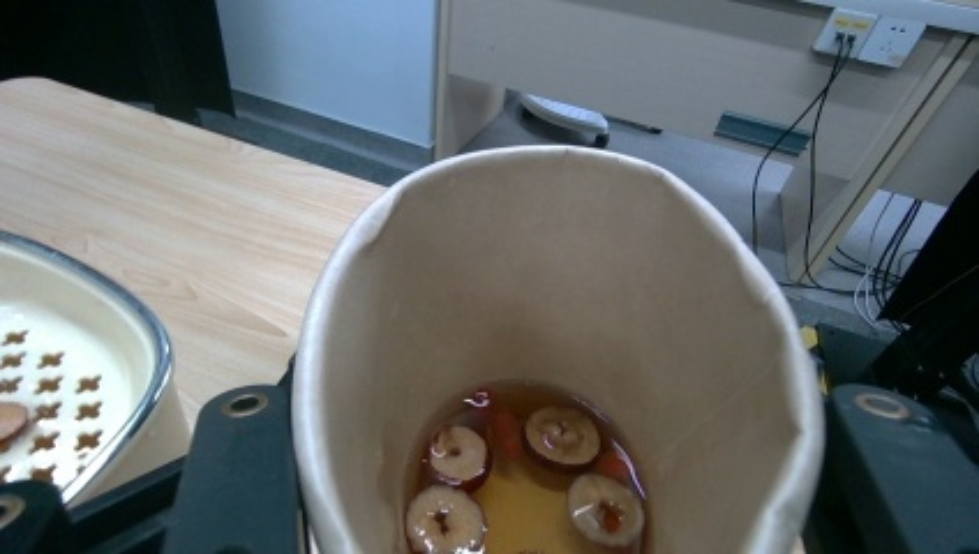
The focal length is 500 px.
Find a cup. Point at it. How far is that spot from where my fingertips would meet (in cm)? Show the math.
Where the fingertips would meet: pixel (528, 305), depth ≈ 11.2 cm
Cup: pixel (555, 347), depth ≈ 13.8 cm
Ahead = object depth − fingertip depth = 13.8 − 11.2 = 2.6 cm
Right of the fingertips ≈ 1.0 cm
Down from the fingertips ≈ 1.3 cm
Distance = √(ahead² + right² + down²) = √(2.6² + 1.0² + 1.3²) = 3.1 cm
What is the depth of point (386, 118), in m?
1.61
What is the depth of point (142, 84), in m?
1.46
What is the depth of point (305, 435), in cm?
6.2
